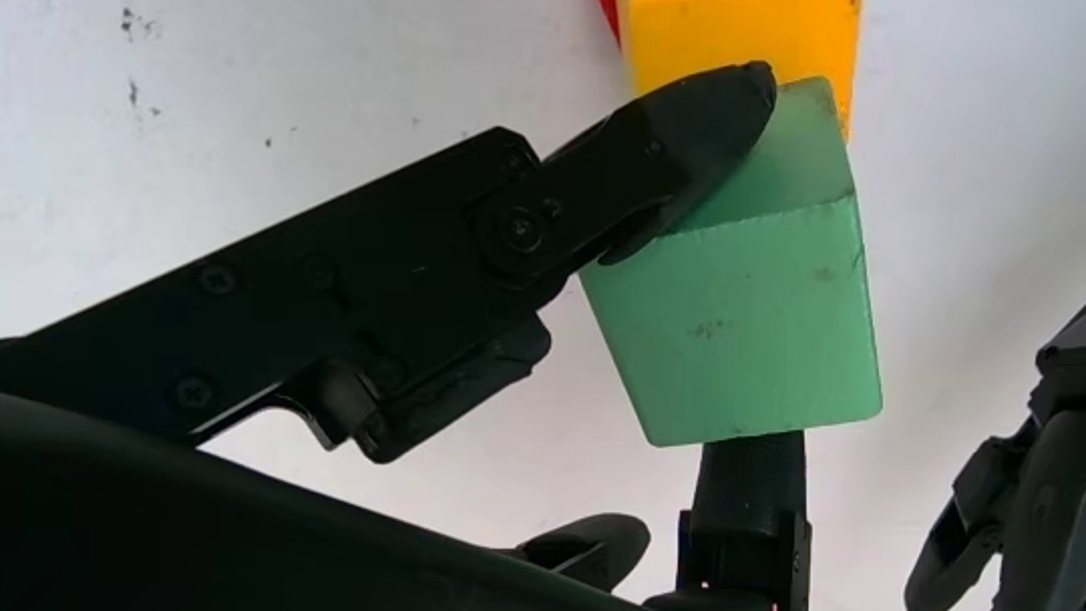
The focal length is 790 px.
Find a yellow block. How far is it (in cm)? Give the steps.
Location: (706, 3)
Edges: (622, 33), (857, 33)
Size in the image = 857 - 622 = 235 px
Real size ~ 4.9 cm
Depth = focal length * real size / size in the image = 790 * 4.9 / 235 = 16.5 cm
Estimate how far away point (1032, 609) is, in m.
0.177
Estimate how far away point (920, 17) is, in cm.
25.8
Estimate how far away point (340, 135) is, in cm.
27.1
